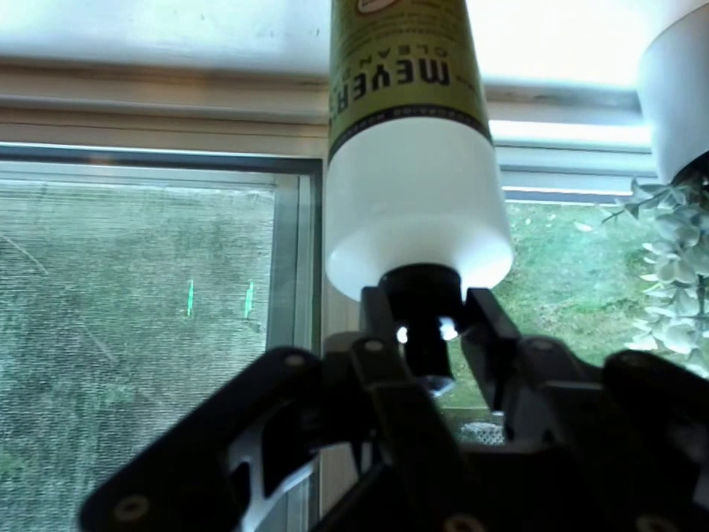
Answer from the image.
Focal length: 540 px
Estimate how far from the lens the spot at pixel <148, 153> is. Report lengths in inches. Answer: About 14.2 in from the camera.
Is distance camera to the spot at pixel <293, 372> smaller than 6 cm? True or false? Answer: false
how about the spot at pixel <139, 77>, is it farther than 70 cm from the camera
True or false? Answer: false
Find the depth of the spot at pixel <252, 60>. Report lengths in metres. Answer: The spot at pixel <252, 60> sits about 0.347 m away.
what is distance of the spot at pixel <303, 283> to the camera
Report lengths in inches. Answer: Its depth is about 14.5 in.
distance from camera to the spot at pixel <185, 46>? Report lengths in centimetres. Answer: That's 33.5 cm.
